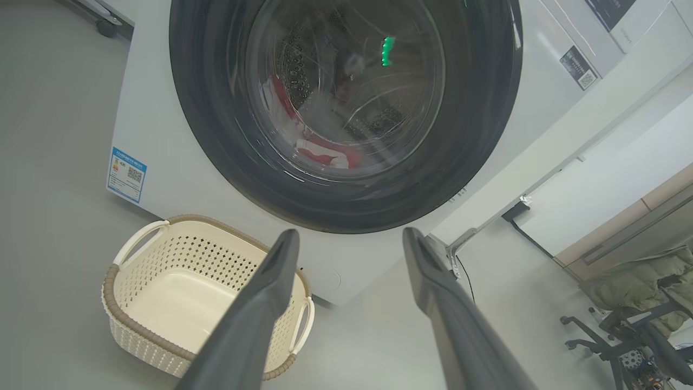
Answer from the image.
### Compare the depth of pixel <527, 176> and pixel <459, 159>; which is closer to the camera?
Pixel <459, 159>

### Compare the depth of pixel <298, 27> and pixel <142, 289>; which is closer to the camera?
Pixel <298, 27>

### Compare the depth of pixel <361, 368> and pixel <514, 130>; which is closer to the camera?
Pixel <514, 130>

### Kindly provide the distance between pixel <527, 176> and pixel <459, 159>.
0.856 m

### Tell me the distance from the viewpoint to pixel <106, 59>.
0.671 m

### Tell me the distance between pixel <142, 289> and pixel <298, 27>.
0.488 m

